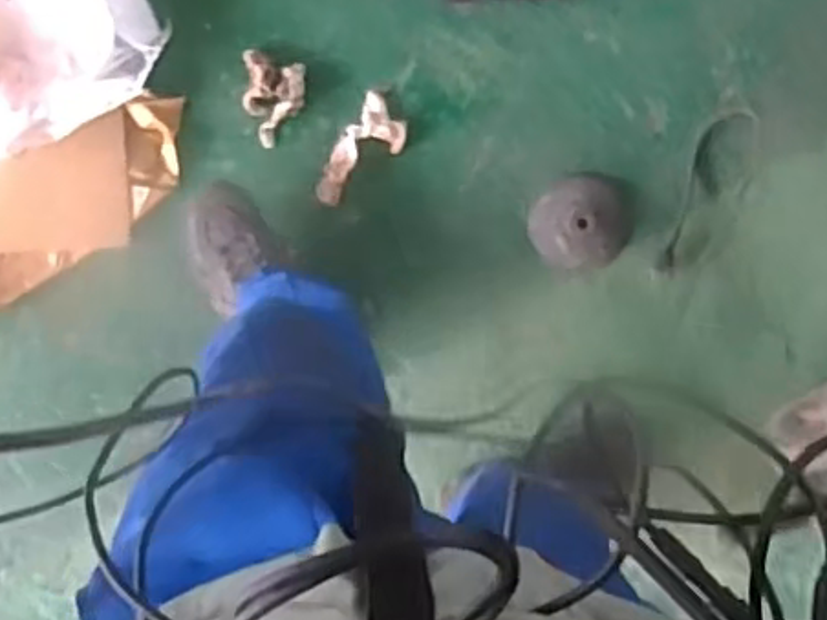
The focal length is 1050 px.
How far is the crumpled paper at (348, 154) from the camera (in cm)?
129.0
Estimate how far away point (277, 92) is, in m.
1.301
